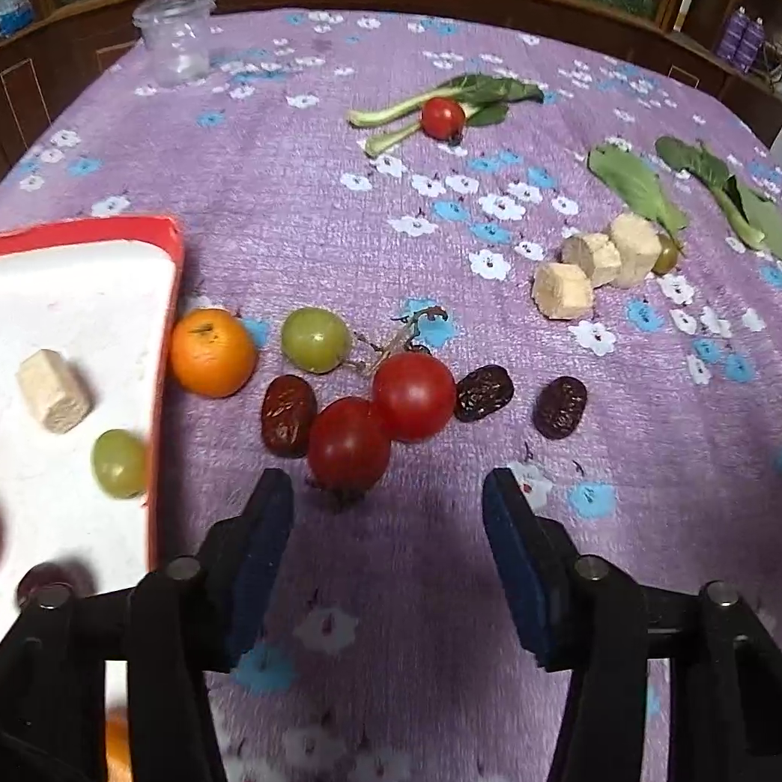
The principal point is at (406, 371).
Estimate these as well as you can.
Identify the pale chunk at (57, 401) and give its position relative to the camera as x, y, z in cm, using the axes x right, y forward, z up. -> (-12.6, 14.5, -1.6)
What translation vector, in cm, points from the camera to the green grape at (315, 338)? Axes: x right, y forward, z up. -> (-2.7, 18.0, 0.9)
